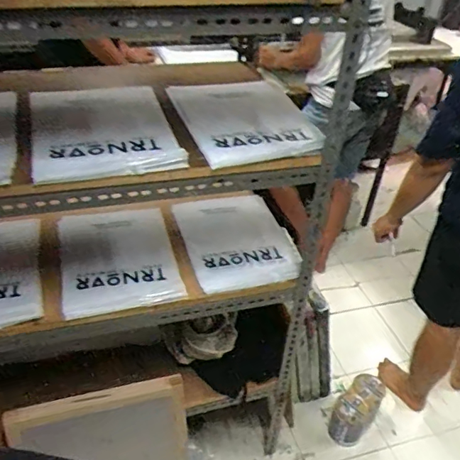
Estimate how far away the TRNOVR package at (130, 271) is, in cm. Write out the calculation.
Opposite edges: (61, 309), (185, 288)
Actual size ≈ 29.0 cm
Size in pixels = √((185 - 61)² + (309 - 288)²) = 126 px
Focal length ≈ 480 px
Distance from the camera = focal length × actual size / size in pixels = 480 × 29.0 / 126 = 110.5 cm
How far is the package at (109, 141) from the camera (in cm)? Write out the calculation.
Opposite edges: (32, 164), (187, 154)
Actual size ≈ 29.9 cm
Size in pixels = √((187 - 32)² + (164 - 154)²) = 155 px
Distance from the camera = focal length × actual size / size in pixels = 480 × 29.9 / 155 = 92.6 cm
